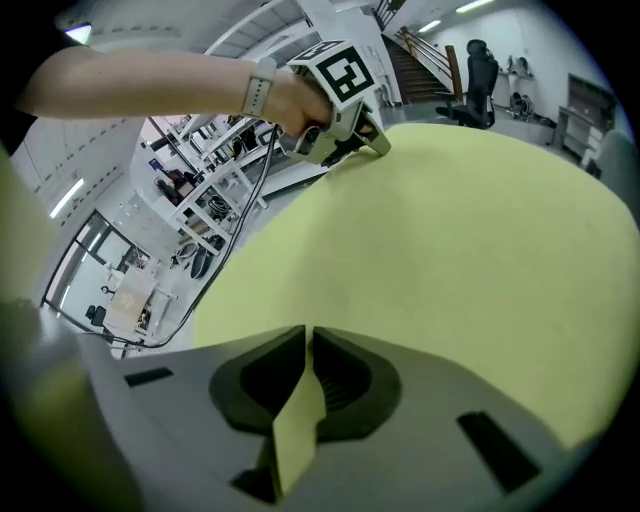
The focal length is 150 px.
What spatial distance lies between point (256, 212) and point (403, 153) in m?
2.042

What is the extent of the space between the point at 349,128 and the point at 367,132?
0.171 feet

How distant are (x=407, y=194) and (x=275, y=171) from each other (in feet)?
8.146

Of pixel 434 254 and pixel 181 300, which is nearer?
pixel 434 254

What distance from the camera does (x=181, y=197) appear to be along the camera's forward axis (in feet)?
10.119

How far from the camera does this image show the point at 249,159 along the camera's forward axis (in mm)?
1523

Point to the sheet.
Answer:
[449, 250]

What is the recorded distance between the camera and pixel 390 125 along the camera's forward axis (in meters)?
1.394

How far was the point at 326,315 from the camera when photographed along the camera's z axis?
0.118m

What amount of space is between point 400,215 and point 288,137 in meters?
0.182

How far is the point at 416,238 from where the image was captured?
11.9cm

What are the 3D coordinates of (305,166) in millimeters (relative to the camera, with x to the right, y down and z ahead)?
(-79, -1159, 1773)

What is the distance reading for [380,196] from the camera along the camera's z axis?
167 mm

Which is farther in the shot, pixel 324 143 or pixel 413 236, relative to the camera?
pixel 324 143

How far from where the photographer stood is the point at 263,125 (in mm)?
1279

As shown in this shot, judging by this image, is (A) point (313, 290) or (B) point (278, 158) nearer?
(A) point (313, 290)

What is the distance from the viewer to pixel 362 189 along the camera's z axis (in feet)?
0.623

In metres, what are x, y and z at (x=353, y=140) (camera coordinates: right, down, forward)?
(0.064, -0.178, 0.193)
